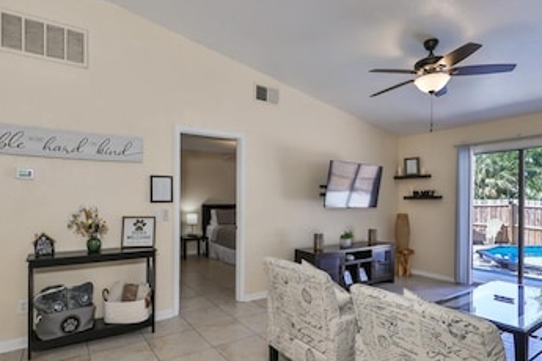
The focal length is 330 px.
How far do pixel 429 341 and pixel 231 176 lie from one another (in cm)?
722

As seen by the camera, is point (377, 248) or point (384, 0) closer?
point (384, 0)

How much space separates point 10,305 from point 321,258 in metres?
3.30

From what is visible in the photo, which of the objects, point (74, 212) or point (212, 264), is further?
point (212, 264)

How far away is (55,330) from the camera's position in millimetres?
2811

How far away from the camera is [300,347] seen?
7.41 ft

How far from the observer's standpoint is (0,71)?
2940mm

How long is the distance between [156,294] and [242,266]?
1103mm

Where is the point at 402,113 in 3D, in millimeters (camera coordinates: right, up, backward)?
(2035, 1000, -5030)

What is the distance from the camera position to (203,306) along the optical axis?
13.1 ft

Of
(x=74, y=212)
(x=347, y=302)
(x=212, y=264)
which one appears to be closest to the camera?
(x=347, y=302)

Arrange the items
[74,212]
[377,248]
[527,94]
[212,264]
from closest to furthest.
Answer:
1. [74,212]
2. [527,94]
3. [377,248]
4. [212,264]

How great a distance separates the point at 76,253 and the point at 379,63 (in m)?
3.66

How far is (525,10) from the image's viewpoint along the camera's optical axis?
8.35 feet

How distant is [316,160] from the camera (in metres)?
4.95

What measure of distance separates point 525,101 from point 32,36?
5433 mm

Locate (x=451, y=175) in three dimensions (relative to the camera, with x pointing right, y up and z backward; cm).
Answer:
(297, 7, -531)

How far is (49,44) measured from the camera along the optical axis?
3.14m

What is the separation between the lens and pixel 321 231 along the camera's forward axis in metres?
5.04

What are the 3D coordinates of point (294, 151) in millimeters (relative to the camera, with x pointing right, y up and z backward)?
(351, 395, -4713)

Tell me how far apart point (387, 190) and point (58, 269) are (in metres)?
5.11

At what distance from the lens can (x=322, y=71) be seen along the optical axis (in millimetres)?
4104

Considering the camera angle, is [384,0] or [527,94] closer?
[384,0]
